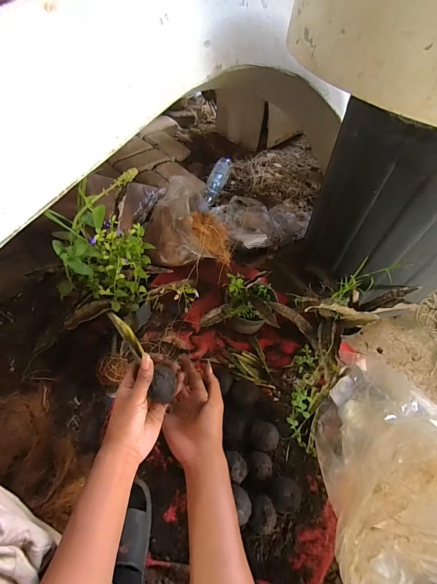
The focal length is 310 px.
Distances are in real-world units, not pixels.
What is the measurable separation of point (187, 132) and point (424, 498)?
1.49 metres

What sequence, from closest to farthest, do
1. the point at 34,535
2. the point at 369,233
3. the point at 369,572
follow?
1. the point at 34,535
2. the point at 369,572
3. the point at 369,233

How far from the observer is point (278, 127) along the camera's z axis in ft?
4.43

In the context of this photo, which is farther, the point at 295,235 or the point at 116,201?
the point at 295,235

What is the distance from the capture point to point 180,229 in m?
0.78

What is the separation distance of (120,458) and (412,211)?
0.64m

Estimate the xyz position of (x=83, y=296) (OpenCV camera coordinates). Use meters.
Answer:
(-0.305, 0.010, 0.684)

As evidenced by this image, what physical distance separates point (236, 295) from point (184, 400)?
0.34 meters

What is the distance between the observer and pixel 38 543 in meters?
0.30

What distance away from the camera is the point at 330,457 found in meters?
0.66

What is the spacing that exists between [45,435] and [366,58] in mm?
814

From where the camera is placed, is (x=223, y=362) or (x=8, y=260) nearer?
(x=223, y=362)

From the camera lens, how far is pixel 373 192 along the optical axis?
0.62 m

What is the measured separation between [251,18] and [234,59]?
0.11 meters

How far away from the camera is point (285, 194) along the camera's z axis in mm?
1220

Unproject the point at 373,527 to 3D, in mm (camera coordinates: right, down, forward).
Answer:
(211, 319, 433)

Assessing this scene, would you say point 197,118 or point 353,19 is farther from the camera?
point 197,118

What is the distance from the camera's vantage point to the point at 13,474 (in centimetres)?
51.0

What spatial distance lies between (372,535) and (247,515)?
21.3cm

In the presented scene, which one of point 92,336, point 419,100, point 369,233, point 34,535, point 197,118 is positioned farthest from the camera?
point 197,118

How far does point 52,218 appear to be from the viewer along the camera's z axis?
0.57 metres

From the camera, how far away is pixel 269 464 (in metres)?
0.61

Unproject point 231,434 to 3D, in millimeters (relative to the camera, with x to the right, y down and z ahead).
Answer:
(27, 297, 650)
